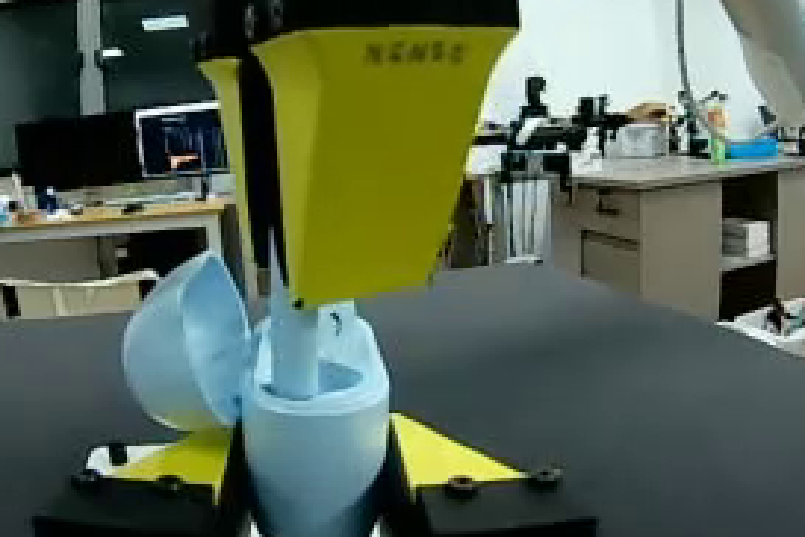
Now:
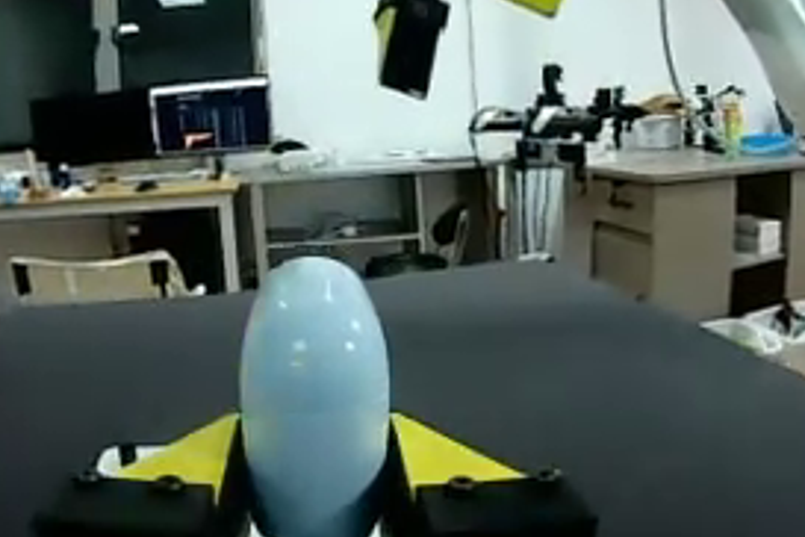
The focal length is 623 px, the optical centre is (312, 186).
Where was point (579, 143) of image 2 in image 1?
[564, 153]
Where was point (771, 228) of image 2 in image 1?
[758, 230]
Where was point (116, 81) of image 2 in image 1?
[101, 104]
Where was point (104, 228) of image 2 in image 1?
[92, 251]
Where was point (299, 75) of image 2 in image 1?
hidden
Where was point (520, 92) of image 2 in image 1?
[504, 105]
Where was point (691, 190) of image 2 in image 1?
[677, 194]
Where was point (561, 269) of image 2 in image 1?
[551, 270]
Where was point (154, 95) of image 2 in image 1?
[139, 118]
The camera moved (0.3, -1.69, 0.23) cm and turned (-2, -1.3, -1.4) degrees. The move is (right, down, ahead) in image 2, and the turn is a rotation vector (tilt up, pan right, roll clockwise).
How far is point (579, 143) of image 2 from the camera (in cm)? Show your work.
Match in image 1: (564, 153)
Lens distortion: too large to triangulate
Depth ≈ 202.2 cm
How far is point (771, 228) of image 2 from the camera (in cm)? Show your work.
Match in image 1: (758, 230)
Lens distortion: too large to triangulate
Depth ≈ 170.0 cm
